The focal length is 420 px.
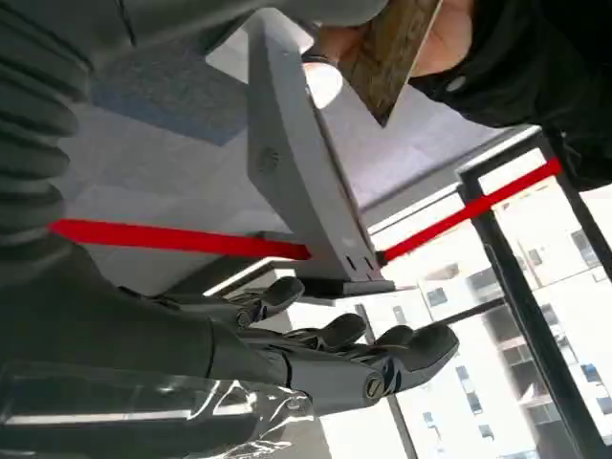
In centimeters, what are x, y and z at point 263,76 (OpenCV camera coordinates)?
(-14.3, -52.6, 144.7)

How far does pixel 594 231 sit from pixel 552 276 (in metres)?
0.46

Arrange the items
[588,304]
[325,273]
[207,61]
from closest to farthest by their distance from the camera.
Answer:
[325,273] → [207,61] → [588,304]

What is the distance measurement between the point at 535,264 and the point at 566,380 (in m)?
0.89

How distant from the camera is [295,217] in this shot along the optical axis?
50.97 inches

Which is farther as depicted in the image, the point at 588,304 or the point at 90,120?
the point at 588,304

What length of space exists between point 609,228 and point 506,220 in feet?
2.46

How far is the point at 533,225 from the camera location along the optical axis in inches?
126.87

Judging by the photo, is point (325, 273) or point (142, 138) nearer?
point (325, 273)

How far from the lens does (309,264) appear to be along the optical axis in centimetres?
124.6

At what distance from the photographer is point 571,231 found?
3037 mm

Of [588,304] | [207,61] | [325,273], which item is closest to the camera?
[325,273]

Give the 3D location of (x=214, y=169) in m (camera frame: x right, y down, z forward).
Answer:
(-0.501, -0.333, 2.363)

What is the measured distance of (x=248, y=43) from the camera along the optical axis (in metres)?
1.54

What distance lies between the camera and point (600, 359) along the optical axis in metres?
2.78

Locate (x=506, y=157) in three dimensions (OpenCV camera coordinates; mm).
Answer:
(1710, -617, 3382)

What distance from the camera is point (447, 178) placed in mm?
3473

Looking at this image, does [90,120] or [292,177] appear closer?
[292,177]

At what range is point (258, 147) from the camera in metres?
1.43

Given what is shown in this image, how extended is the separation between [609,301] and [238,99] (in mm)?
2889

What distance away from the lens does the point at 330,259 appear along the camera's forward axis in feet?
3.94

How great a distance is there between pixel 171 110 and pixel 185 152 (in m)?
0.34

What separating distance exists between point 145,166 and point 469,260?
272.4 centimetres
